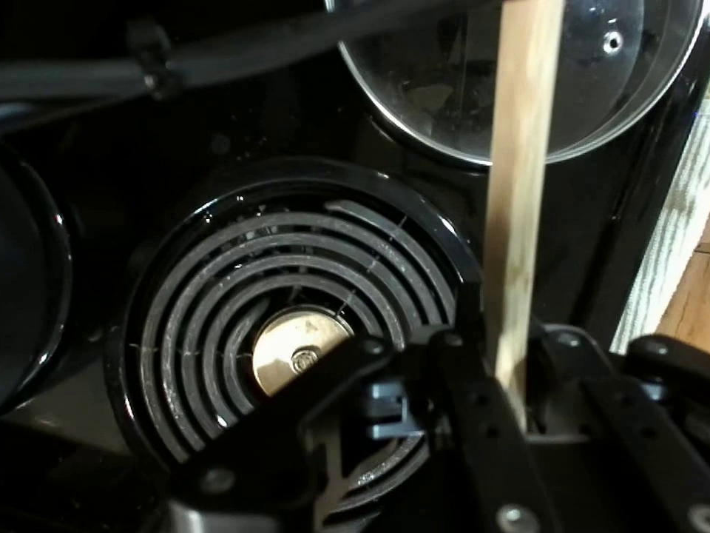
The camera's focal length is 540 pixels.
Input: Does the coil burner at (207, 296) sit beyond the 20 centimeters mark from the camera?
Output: yes
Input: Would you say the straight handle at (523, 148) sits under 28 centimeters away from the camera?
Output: yes
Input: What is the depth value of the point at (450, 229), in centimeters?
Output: 31.8
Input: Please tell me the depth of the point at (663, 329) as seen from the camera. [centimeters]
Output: 125.9
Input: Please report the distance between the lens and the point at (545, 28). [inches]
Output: 4.3
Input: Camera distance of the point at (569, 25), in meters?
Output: 0.295
